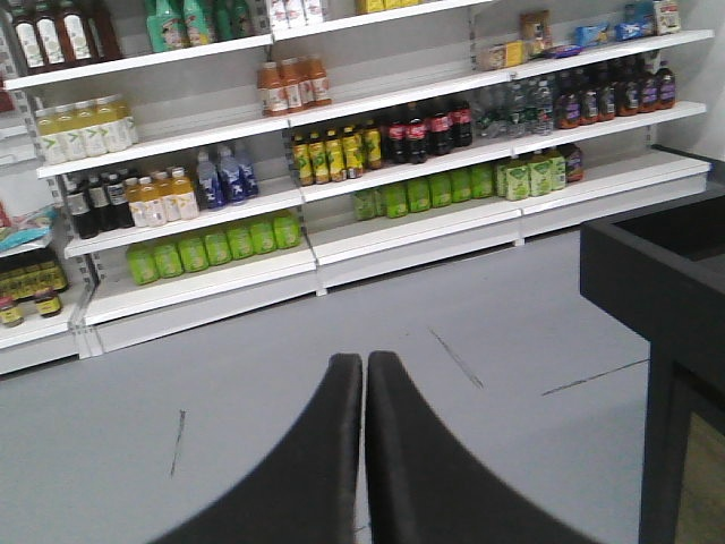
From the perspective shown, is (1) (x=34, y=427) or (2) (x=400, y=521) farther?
(1) (x=34, y=427)

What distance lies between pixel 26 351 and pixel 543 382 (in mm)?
1835

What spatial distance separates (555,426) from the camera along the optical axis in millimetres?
1420

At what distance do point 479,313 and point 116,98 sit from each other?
1.542 m

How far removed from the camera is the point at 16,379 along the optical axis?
2.112m

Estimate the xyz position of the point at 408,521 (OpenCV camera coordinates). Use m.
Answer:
(0.005, 0.030, 0.062)

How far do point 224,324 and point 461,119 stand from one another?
4.315ft

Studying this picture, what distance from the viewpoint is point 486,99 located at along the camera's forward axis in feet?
8.405

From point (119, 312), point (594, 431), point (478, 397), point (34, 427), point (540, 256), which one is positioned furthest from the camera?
point (540, 256)

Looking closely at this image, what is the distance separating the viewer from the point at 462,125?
7.980 feet

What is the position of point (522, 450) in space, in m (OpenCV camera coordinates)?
(0.394, 0.475, 1.365)

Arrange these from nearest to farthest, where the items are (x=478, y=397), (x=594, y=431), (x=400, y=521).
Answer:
(x=400, y=521)
(x=594, y=431)
(x=478, y=397)

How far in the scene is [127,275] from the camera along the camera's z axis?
245.6 cm

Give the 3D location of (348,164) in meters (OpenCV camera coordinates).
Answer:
(-0.048, -0.369, 2.296)

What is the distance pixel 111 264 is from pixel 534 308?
1785 mm

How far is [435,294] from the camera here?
7.136 ft

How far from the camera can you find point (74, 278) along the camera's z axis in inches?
96.12

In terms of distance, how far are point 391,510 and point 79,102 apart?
2.262 metres

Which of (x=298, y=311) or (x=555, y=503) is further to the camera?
(x=298, y=311)

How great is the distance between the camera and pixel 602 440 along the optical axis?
1.354 meters

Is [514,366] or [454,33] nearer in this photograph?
[514,366]

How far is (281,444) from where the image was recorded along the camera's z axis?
80mm

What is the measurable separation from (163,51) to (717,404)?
200.9cm
